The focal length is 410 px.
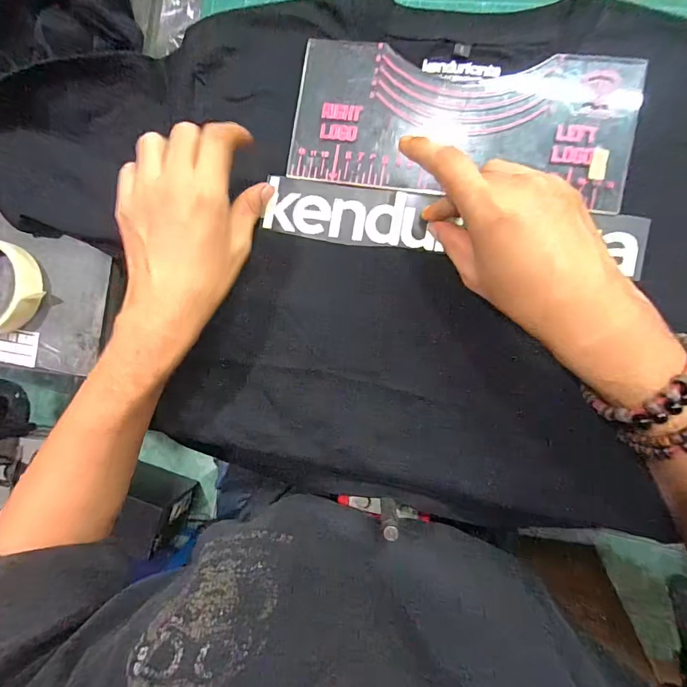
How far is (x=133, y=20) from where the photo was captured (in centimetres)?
35.2

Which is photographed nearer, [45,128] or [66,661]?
[66,661]

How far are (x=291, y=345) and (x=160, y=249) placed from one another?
0.13m

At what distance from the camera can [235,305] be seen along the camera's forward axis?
334 millimetres

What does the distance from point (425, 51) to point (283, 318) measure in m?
0.24

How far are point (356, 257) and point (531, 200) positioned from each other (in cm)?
13.9

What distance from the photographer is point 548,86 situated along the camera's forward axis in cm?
32.7

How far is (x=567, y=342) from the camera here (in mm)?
245

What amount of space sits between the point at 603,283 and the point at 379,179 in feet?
0.59

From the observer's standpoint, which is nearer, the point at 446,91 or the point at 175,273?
the point at 175,273

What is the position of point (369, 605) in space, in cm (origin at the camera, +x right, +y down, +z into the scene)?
(1.4, 15.0, 23.6)

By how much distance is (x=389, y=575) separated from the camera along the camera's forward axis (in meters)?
0.27

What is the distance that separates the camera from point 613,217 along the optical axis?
1.053 feet

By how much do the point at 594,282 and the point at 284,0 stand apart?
1.116 feet

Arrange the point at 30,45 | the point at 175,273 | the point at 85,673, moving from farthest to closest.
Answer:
the point at 30,45 → the point at 175,273 → the point at 85,673

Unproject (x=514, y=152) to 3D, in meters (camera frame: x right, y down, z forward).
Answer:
(0.131, -0.149, 0.327)

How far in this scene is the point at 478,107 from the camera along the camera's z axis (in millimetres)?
333

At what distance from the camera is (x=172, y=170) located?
0.871 ft

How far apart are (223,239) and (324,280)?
91 millimetres

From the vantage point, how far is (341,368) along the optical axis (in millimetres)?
332

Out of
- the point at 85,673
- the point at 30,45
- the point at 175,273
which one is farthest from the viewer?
the point at 30,45

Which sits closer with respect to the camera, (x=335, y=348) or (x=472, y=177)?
(x=472, y=177)

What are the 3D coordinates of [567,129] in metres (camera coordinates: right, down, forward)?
(0.170, -0.164, 0.324)
